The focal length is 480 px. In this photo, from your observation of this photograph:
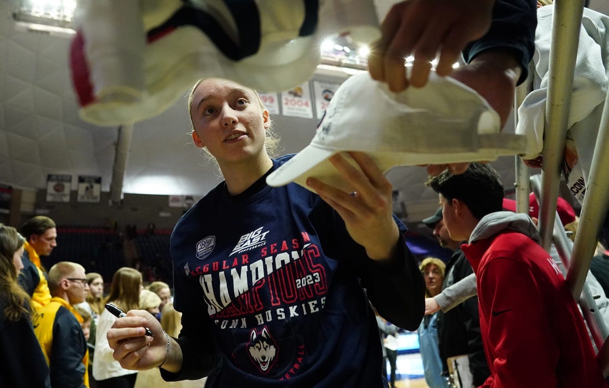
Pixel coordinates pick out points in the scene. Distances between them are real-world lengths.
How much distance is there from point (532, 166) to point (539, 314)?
0.32 meters

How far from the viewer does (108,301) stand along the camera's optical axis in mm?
4137

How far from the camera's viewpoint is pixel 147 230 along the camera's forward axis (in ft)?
48.0

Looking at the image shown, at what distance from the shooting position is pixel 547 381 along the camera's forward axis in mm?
995

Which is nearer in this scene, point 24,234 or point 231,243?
point 231,243

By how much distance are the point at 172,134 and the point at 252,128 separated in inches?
410

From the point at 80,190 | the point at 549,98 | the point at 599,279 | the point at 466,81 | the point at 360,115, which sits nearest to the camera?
the point at 360,115

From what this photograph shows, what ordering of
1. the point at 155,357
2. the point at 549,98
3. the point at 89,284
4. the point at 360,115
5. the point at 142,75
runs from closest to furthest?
the point at 142,75 → the point at 360,115 → the point at 549,98 → the point at 155,357 → the point at 89,284

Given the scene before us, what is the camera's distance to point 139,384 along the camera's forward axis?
3027mm

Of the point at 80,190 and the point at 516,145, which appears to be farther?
the point at 80,190

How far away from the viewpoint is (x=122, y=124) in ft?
1.15

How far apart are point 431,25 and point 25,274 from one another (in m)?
3.14

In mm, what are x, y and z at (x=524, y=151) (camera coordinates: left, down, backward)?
(-220, -43, -478)

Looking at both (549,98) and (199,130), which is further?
(199,130)

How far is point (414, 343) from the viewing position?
8477 millimetres

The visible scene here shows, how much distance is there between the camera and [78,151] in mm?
11438

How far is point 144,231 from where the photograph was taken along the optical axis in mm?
14578

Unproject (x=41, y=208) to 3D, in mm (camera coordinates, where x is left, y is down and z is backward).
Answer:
(7164, 392, -13008)

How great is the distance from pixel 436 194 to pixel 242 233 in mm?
14058

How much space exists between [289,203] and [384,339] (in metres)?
5.75

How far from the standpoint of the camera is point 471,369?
231cm

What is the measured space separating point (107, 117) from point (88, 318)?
4423 mm

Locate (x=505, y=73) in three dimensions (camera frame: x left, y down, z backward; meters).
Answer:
(-0.25, -0.15, -0.59)
